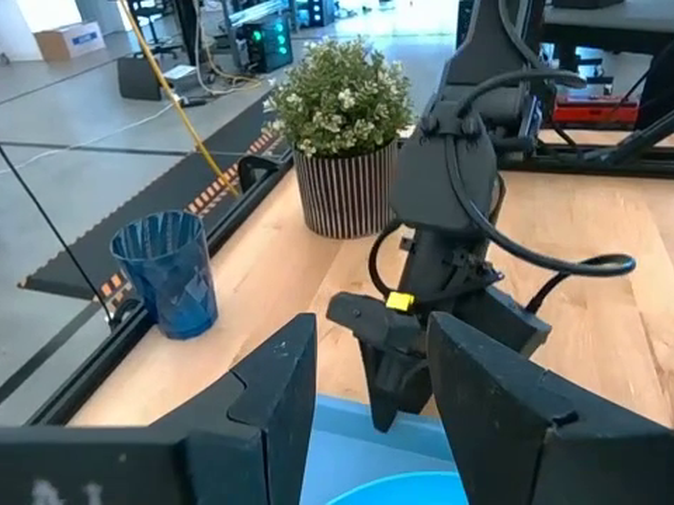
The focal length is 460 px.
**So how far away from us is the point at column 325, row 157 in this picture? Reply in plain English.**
The point at column 325, row 157 sits 54 centimetres from the camera.

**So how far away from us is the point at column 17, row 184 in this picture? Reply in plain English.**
The point at column 17, row 184 sits 287 centimetres from the camera.

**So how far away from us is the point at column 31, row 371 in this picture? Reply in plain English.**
The point at column 31, row 371 sits 156 centimetres from the camera.

